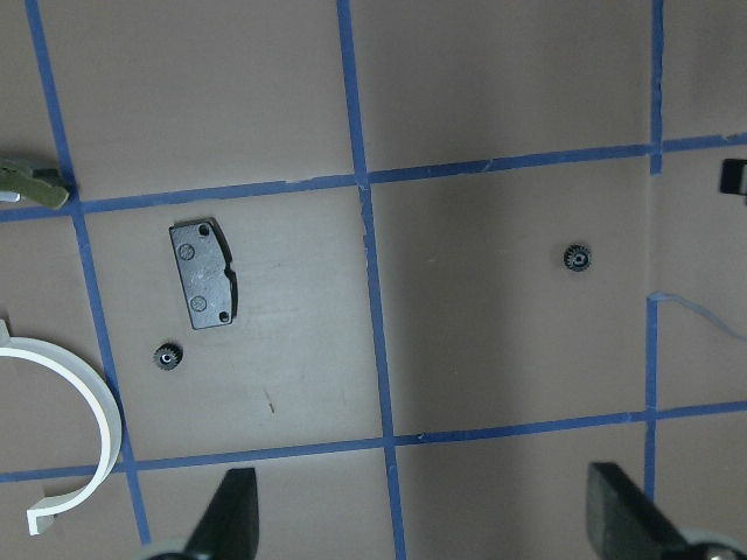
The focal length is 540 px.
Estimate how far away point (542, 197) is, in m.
0.450
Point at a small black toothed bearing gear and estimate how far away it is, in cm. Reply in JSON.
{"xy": [167, 356], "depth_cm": 47.2}
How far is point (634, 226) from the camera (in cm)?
45.6
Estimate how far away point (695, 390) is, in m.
0.490
